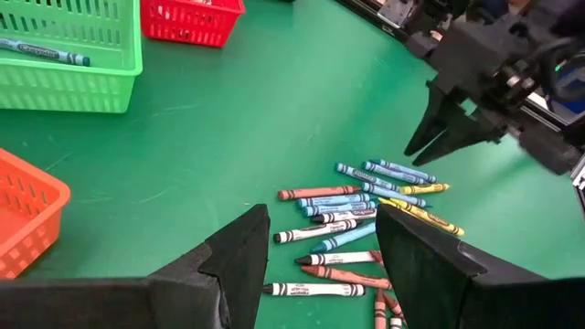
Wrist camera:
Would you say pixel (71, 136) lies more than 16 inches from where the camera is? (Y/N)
N
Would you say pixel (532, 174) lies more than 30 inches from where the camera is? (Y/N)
N
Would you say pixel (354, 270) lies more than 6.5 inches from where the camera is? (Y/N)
Y
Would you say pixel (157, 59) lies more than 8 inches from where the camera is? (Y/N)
Y
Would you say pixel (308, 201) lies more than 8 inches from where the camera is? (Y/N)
Y
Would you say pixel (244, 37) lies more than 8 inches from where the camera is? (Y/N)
Y
